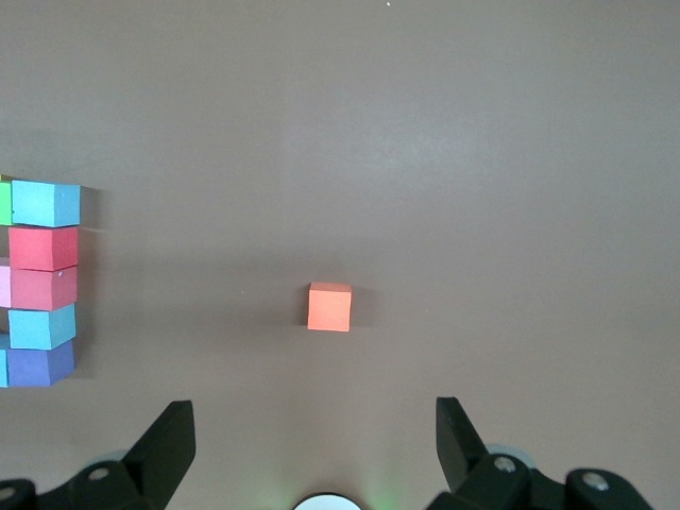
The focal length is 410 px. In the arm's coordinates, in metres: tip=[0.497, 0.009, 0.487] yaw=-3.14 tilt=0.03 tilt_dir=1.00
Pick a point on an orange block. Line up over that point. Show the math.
Orange block: at (329, 298)
Where the gripper would land: (337, 251)
Offset right in the picture ≈ -0.010 m
Offset up in the picture ≈ -0.061 m
Picture right, in the arm's axes = (cos(yaw), sin(yaw)) = (cos(-3.14), sin(-3.14)) = (-1.000, -0.002)
Picture up, in the arm's axes = (-sin(yaw), cos(yaw)) = (0.002, -1.000)
Move = offset right × picture right + offset up × picture up = -0.010 × (-1.000, -0.002) + (-0.061) × (0.002, -1.000) = (0.010, 0.061) m
New position = tip + move = (0.497, 0.009) + (0.010, 0.061) = (0.507, 0.070) m
Distance to move = √(0.010² + 0.061²) = 0.062 m
Lined up already (within 0.02 m)? 0.062 ≥ 0.02, so no
